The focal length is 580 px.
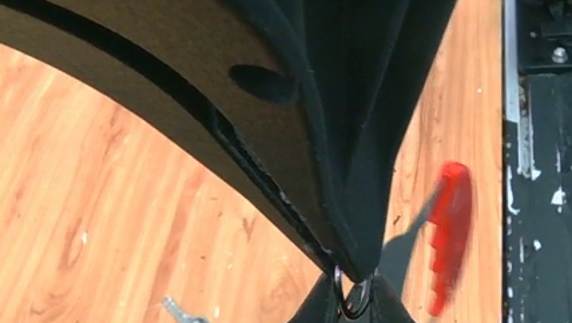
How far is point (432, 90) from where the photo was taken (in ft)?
1.675

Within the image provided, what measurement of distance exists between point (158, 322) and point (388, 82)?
1.247 feet

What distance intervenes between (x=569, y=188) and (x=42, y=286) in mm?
436

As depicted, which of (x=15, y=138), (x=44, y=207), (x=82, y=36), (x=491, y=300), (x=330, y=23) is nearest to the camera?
(x=82, y=36)

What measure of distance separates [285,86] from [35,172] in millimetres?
567

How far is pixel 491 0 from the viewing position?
558 mm

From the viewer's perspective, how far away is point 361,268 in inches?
4.93

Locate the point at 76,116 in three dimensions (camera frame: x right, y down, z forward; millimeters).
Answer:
(-209, -43, 619)

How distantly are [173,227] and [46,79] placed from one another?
27.4 cm

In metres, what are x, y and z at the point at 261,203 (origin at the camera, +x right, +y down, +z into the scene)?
(-0.004, 0.008, 0.111)

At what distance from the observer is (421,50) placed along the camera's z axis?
118 millimetres

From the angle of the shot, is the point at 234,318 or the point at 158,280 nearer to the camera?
the point at 234,318

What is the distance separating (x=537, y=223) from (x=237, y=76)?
391 millimetres

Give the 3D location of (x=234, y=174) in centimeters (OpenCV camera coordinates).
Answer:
(-0.9, 0.2, 10.4)

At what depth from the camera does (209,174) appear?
52.5 cm

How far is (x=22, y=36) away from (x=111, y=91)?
16 millimetres

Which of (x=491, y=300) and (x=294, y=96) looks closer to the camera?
(x=294, y=96)

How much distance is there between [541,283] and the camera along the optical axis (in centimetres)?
38.0

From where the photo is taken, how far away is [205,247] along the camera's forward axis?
1.575ft

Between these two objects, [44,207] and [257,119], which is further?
[44,207]

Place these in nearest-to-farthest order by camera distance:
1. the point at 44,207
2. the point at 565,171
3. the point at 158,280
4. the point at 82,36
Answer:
the point at 82,36
the point at 565,171
the point at 158,280
the point at 44,207

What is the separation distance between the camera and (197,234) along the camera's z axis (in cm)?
49.0

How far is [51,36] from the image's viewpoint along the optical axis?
0.243 ft
